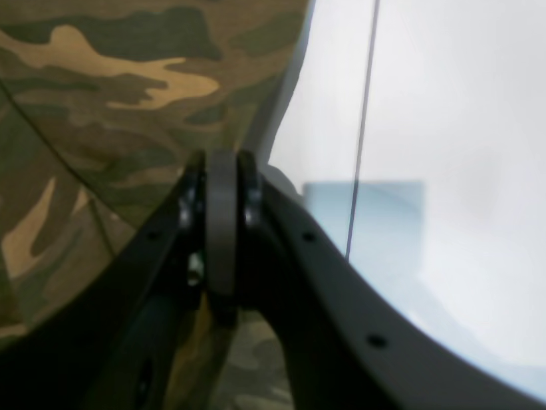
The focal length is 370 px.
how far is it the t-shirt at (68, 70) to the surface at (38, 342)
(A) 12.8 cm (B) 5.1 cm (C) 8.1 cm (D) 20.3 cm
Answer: (A) 12.8 cm
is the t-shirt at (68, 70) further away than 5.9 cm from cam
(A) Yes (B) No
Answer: (A) Yes
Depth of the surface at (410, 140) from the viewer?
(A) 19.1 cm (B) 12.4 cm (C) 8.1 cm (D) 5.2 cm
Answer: (B) 12.4 cm
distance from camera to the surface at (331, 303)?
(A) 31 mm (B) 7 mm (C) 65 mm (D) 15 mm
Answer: (C) 65 mm
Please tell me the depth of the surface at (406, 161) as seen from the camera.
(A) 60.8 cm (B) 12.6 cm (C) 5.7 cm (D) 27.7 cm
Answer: (B) 12.6 cm
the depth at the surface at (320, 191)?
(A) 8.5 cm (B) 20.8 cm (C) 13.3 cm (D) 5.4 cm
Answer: (C) 13.3 cm
